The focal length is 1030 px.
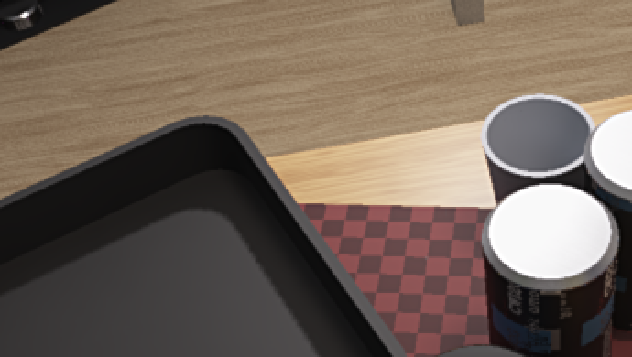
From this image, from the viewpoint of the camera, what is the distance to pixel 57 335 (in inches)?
25.36

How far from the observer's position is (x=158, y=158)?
695mm

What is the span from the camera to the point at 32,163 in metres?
1.985

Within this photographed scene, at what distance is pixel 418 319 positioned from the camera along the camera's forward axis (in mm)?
609

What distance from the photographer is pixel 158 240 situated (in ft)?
2.241

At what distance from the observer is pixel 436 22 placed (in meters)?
2.080

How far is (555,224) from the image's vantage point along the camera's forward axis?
1.591ft
